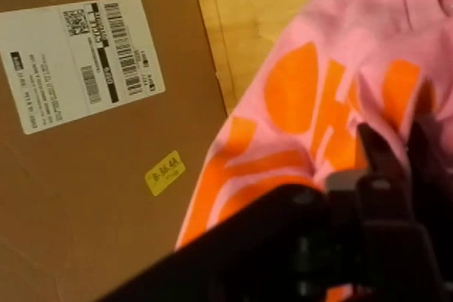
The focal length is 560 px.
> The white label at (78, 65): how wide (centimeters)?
I'd say 10.2 centimeters.
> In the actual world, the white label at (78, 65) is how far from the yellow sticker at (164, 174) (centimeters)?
Around 14.0 centimeters.
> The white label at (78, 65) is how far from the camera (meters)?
Roughly 0.497 meters from the viewpoint.
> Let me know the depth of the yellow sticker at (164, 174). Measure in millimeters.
I'd estimate 560 millimeters.
